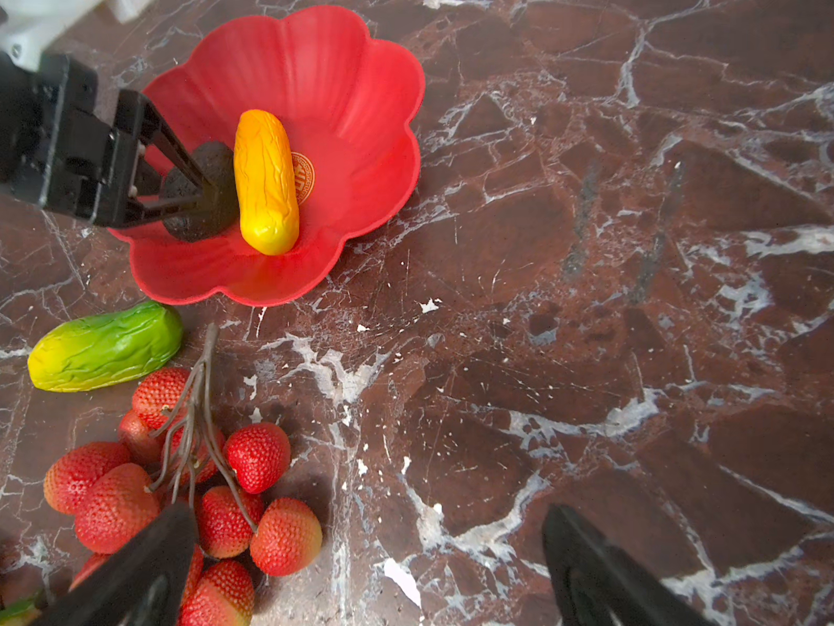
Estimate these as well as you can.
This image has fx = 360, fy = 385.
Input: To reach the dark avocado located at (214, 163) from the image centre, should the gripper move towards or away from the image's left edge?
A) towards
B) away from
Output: A)
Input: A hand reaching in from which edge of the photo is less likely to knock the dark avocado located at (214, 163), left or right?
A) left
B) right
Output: B)
